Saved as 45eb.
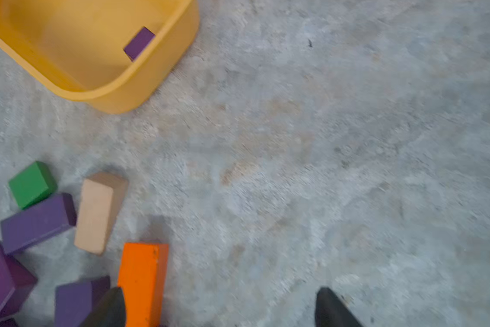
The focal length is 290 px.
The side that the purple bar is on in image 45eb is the left.
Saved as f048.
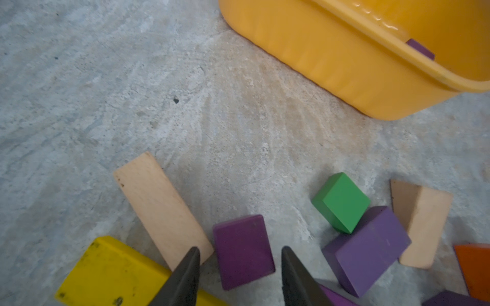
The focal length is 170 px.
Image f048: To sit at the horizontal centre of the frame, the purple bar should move left.
